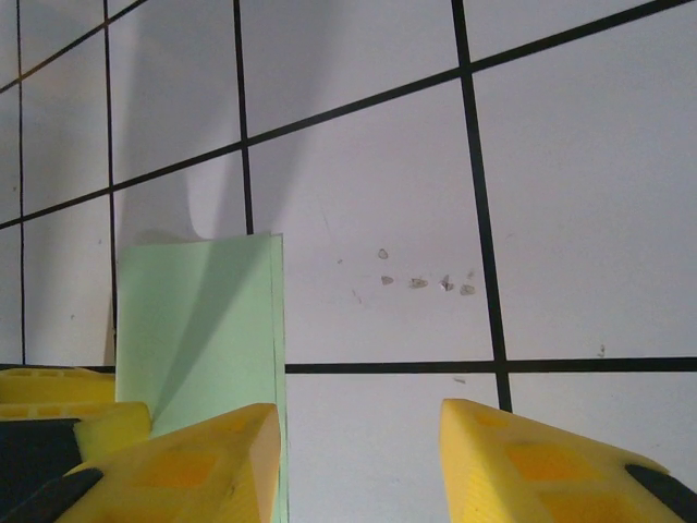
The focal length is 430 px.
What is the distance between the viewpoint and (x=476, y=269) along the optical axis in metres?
0.142

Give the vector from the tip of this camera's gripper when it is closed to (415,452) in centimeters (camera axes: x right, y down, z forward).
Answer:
(2.1, 3.1, 5.6)

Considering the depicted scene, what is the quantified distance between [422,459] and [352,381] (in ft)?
0.119

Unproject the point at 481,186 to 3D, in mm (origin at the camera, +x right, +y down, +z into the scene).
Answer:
(44, -26, 142)

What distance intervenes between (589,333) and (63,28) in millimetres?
339

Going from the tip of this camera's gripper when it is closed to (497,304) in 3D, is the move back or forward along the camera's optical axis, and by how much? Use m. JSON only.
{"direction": "forward", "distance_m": 0.045}

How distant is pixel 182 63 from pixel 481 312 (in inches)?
7.46

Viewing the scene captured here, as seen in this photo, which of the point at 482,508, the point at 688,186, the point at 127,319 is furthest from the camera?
the point at 127,319

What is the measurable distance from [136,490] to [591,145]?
0.460ft

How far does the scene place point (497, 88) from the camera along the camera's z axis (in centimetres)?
14.1

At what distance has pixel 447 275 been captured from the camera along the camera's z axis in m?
0.147

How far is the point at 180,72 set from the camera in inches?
8.54

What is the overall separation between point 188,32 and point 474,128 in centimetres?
15.9

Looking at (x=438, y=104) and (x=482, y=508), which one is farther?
(x=438, y=104)

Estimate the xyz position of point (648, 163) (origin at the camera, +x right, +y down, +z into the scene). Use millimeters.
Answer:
(85, -29, 120)

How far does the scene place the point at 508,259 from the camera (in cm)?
13.7

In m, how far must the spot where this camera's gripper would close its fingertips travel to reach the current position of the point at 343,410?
0.074

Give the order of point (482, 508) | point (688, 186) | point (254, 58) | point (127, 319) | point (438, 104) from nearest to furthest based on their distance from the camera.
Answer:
point (482, 508)
point (688, 186)
point (438, 104)
point (254, 58)
point (127, 319)

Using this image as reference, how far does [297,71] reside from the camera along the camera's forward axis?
181 millimetres

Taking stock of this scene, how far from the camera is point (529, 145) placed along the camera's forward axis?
0.136 meters

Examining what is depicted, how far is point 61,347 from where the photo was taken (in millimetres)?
259

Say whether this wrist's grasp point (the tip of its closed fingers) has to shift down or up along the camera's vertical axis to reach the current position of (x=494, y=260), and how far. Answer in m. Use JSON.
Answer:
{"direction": "up", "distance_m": 0.036}

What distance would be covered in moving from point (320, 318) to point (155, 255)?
0.105 metres

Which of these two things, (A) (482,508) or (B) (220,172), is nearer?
(A) (482,508)

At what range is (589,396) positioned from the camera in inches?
4.91

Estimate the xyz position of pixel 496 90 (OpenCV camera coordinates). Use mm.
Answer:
(49, -58, 141)

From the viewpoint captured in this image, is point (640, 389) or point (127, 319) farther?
point (127, 319)
